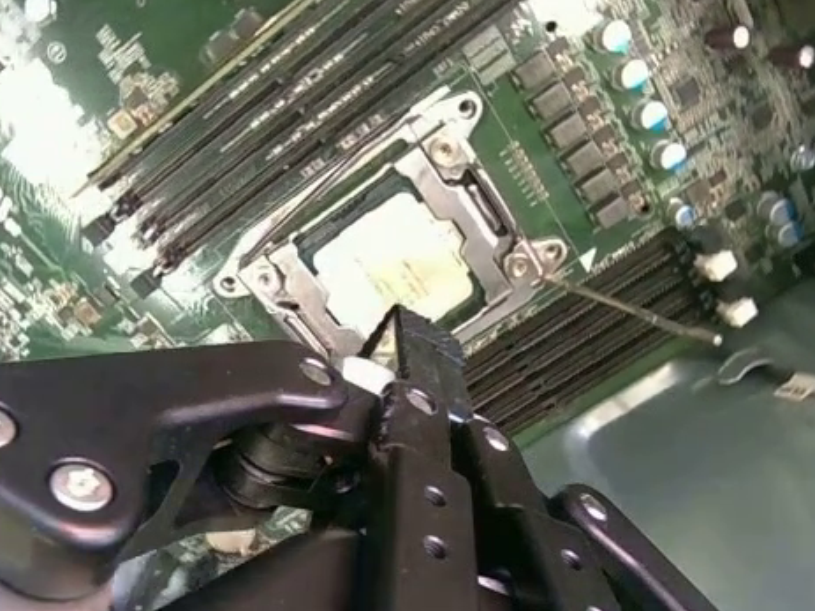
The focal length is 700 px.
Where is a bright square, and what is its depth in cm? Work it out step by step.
Position in the image: (395, 263)
Endpoints: (333, 313), (455, 232)
Apparent size = √((455 − 333)² + (313 − 232)²) = 146 px
Actual size ≈ 4.8 cm
Distance from the camera = focal length × actual size / apparent size = 700 × 4.8 / 146 = 23.0 cm
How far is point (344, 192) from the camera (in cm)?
22.0
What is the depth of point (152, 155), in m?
0.211
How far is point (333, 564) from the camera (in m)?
0.084
